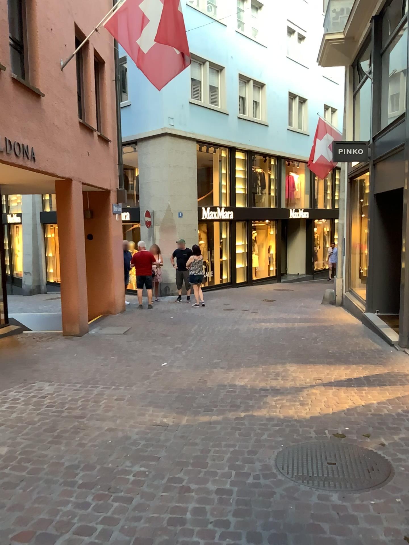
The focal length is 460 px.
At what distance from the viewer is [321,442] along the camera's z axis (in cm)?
318

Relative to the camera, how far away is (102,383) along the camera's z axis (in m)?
4.66

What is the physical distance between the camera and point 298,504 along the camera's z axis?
7.81ft

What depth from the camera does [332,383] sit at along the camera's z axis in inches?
181

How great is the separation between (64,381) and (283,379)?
7.51 feet

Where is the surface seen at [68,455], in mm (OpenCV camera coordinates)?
(-881, 1230, 2959)

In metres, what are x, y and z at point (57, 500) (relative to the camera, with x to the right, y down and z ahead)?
(-0.78, 1.25, 2.43)

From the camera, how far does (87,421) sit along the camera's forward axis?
3580mm

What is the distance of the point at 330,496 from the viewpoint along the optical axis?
2.46 meters

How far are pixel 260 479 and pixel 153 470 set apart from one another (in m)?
0.65

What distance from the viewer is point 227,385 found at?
464cm

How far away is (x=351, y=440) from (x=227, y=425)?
3.01 feet

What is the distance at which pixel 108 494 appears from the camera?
2500 mm

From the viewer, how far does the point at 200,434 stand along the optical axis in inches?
133

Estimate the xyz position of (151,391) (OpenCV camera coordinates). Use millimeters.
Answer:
(-509, 1218, 4426)
